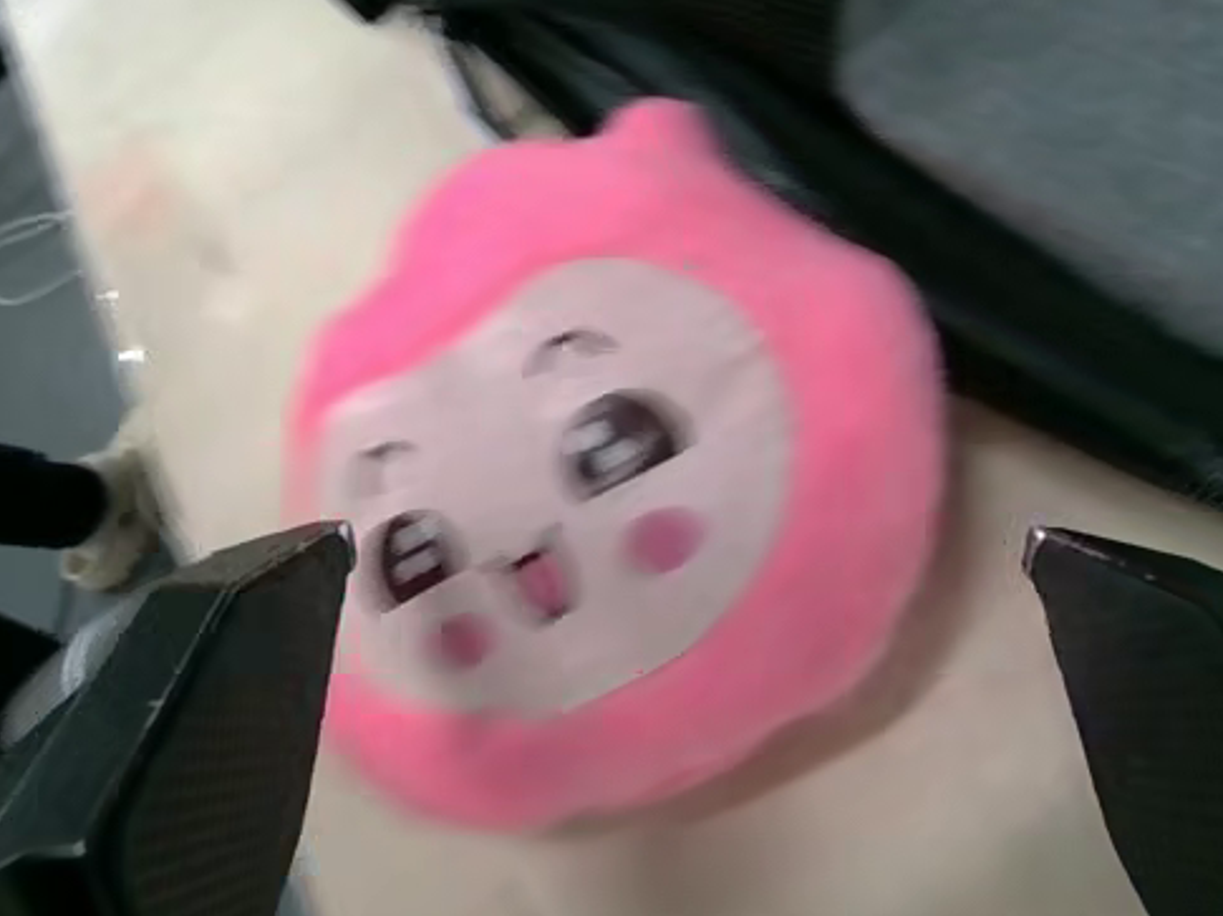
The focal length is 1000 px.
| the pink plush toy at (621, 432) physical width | 9.0 centimeters |
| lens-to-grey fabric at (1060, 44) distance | 11.2 centimeters |
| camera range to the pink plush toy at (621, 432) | 12.6 centimeters |
